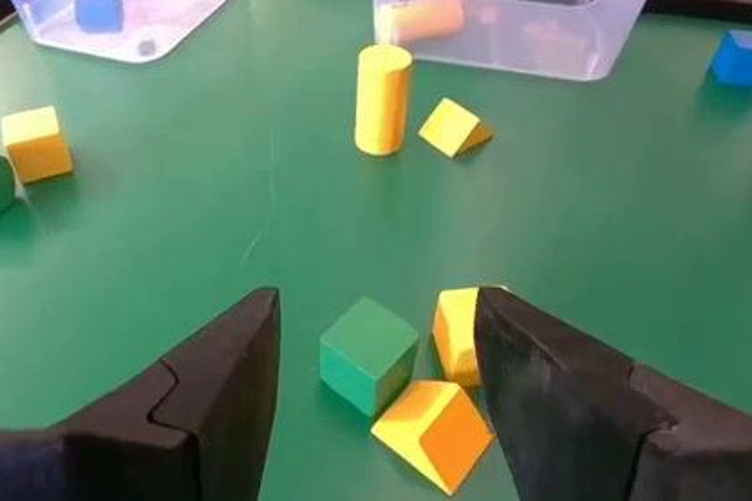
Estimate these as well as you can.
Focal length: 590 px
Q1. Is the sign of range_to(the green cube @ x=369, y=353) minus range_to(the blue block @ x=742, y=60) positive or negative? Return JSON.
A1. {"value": "negative"}

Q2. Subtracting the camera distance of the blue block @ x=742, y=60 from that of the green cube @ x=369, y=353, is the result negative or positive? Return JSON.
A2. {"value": "negative"}

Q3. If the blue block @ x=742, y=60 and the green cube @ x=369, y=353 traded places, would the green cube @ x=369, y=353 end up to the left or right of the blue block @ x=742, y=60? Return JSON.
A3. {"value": "right"}

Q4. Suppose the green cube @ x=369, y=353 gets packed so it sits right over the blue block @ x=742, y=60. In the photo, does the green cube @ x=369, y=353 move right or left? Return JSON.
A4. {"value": "right"}

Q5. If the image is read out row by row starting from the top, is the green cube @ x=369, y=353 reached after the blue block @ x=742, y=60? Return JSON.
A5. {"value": "yes"}

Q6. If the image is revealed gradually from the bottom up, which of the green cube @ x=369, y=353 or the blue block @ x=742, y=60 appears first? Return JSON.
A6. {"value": "the green cube"}

